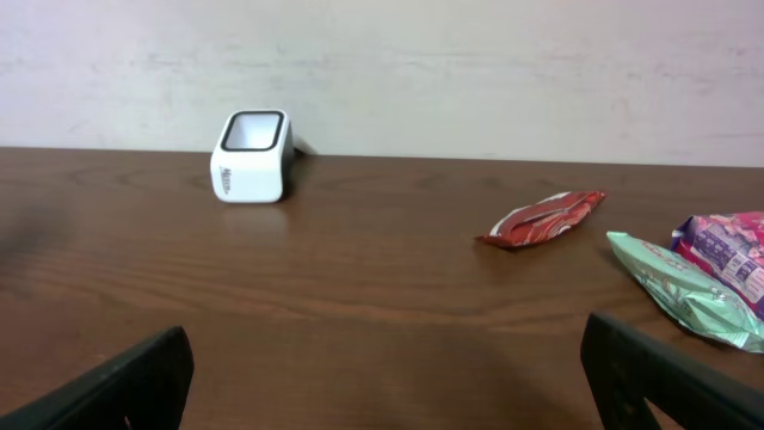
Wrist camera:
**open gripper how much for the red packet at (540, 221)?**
4.1 centimetres

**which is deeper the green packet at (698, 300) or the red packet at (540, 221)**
the red packet

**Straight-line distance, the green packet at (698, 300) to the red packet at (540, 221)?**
15.2 centimetres

